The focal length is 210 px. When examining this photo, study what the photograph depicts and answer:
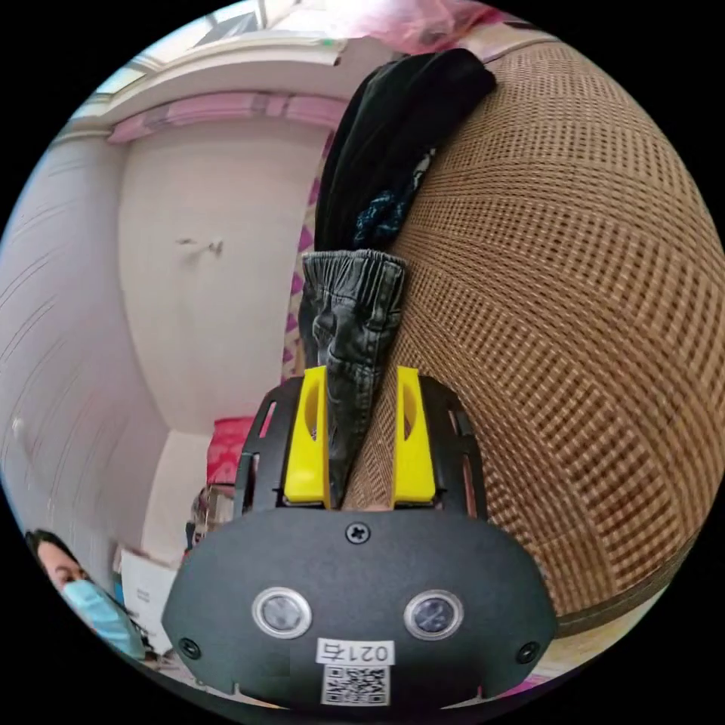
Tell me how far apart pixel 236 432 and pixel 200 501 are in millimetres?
1575

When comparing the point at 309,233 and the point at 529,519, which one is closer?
the point at 529,519

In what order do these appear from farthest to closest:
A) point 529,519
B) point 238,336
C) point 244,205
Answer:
point 238,336 > point 244,205 > point 529,519

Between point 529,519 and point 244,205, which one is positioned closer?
point 529,519

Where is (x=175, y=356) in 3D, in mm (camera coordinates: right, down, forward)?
(-3248, -215, 2789)

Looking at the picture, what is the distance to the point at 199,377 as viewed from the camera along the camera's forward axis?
3.166 meters

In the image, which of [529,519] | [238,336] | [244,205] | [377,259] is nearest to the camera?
[529,519]

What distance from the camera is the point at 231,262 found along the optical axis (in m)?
2.277

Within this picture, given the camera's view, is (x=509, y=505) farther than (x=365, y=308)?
No

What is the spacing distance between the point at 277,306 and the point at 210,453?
3144 millimetres

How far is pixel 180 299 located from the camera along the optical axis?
232.8 cm

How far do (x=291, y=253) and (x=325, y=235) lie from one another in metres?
2.393

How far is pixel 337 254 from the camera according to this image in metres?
0.485

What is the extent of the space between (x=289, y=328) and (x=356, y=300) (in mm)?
2828

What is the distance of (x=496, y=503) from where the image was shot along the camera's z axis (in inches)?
7.92

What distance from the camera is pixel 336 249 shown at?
19.48 inches

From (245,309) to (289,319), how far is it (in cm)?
66.6

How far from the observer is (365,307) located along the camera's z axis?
18.07 inches

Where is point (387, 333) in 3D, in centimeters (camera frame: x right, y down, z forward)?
(4.9, -7.9, 46.3)

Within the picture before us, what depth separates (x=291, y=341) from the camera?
3156 millimetres

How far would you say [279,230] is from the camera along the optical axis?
2.178 m

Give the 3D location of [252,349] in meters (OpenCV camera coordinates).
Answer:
(-1.789, -0.320, 3.110)

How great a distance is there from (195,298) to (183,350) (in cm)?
99.2
